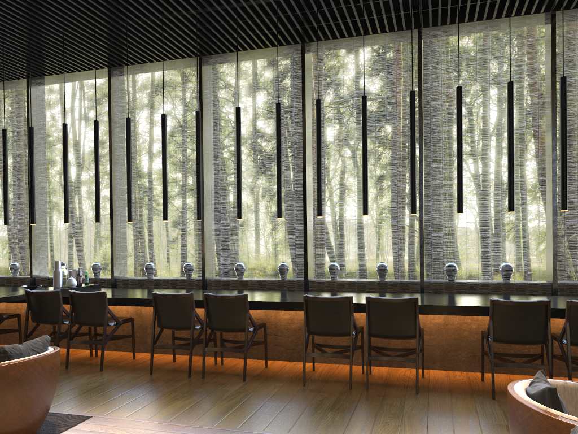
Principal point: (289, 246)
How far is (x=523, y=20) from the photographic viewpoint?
19.5 ft

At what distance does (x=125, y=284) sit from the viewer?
753cm

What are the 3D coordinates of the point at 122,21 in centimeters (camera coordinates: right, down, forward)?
(-197, -266, 591)

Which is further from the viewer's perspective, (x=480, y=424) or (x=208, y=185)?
(x=208, y=185)

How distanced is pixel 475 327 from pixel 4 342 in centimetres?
586

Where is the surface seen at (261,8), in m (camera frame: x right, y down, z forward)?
(-0.31, -2.71, 5.69)

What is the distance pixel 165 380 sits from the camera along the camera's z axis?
15.8 ft

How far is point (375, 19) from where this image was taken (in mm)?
5916

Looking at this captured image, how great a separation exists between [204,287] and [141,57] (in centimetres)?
336

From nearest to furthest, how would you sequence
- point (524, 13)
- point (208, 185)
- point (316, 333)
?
1. point (316, 333)
2. point (524, 13)
3. point (208, 185)

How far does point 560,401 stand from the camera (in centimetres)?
215

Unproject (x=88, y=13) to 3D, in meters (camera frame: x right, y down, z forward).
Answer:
(-2.27, -2.64, 5.66)

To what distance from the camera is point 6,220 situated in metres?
6.58

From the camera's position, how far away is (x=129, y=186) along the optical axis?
6.05m

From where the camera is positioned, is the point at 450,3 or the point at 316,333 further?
the point at 450,3

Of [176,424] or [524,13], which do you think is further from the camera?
[524,13]

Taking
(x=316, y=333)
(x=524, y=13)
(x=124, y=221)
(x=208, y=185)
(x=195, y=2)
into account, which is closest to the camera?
(x=316, y=333)

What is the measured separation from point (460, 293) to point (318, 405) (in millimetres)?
2948

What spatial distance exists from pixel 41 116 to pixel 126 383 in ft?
17.0

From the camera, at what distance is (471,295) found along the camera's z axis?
215 inches

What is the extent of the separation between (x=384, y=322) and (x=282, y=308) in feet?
3.77

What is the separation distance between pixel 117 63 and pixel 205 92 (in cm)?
145

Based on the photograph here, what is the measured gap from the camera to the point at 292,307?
5123 mm
